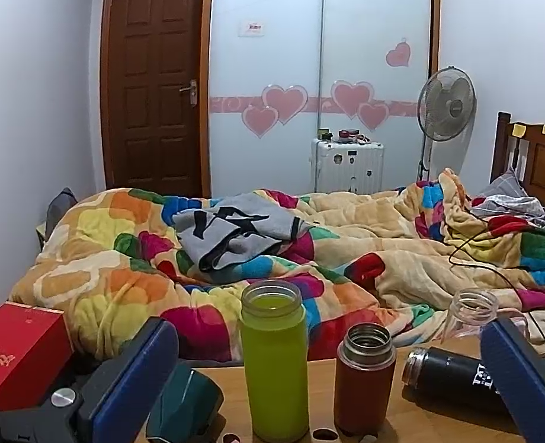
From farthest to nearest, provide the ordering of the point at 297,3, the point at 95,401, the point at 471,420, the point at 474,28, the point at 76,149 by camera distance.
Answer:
the point at 76,149 > the point at 297,3 > the point at 474,28 > the point at 471,420 > the point at 95,401

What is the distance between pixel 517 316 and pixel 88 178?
9.622ft

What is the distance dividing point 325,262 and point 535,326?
0.572m

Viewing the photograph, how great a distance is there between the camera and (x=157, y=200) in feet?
3.982

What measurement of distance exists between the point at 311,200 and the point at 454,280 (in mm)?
717

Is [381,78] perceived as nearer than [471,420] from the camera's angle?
No

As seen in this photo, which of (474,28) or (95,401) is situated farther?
(474,28)

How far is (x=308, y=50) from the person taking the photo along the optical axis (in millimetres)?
2128

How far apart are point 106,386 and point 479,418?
43.7cm

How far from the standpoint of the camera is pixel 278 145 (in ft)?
7.637

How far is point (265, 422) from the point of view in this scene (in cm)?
34.0

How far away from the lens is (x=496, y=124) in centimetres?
164.7

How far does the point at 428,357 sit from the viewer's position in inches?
15.26

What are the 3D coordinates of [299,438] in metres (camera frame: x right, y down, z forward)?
(0.022, 0.242, 0.355)

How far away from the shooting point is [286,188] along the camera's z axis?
242.3cm

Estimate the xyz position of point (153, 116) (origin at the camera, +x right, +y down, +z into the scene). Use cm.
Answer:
(-96.6, -81.8, 271.9)

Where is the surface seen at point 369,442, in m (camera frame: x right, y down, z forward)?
(0.099, 0.246, 0.340)

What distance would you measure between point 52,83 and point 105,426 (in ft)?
8.244

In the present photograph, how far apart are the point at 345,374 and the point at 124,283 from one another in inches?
19.69

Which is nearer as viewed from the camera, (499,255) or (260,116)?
(499,255)

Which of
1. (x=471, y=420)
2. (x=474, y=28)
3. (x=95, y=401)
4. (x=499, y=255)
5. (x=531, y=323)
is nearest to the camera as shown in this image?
(x=95, y=401)

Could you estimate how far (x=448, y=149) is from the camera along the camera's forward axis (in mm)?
2164

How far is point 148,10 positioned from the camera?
2.423 m
